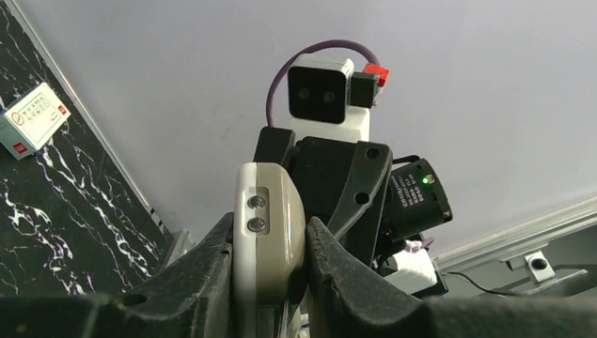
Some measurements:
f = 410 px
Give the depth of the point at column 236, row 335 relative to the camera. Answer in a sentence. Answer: The depth of the point at column 236, row 335 is 0.112 m.
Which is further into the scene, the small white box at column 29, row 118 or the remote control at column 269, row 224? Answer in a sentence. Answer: Of the small white box at column 29, row 118 and the remote control at column 269, row 224, the one sitting further away is the small white box.
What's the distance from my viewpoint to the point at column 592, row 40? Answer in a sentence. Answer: The estimated depth of the point at column 592, row 40 from the camera is 0.702 m.
